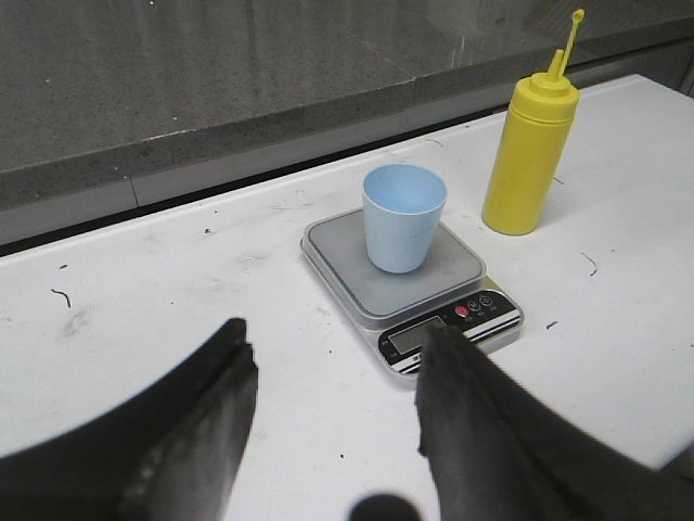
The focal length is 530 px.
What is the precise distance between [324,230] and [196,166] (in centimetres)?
18.4

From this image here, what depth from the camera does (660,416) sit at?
438mm

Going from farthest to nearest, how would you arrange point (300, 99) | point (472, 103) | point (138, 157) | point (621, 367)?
point (472, 103), point (300, 99), point (138, 157), point (621, 367)

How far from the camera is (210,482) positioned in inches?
3.49

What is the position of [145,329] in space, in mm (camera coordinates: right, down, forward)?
(-186, 86, 492)

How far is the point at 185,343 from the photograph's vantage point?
48.2cm

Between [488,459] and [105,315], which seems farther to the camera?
[105,315]

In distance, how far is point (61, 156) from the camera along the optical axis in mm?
533

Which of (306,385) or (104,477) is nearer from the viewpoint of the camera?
(104,477)

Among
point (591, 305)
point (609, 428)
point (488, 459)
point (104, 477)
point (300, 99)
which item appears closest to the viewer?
point (104, 477)

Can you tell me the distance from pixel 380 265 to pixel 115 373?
0.816 feet

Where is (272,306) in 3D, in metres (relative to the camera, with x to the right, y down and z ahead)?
(-0.073, 0.068, 0.517)

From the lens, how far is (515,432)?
0.076 meters

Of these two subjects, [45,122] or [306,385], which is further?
[45,122]

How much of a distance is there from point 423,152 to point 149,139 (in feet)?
1.195

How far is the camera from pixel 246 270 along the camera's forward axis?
0.555m

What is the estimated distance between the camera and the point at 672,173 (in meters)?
0.717

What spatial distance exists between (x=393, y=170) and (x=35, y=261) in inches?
15.02

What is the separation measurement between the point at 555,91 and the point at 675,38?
63.0 cm

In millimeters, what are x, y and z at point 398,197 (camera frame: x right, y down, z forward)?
(48, -38, 508)

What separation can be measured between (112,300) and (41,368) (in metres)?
0.086

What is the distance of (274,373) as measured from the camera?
45.9cm

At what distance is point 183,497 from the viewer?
76 mm
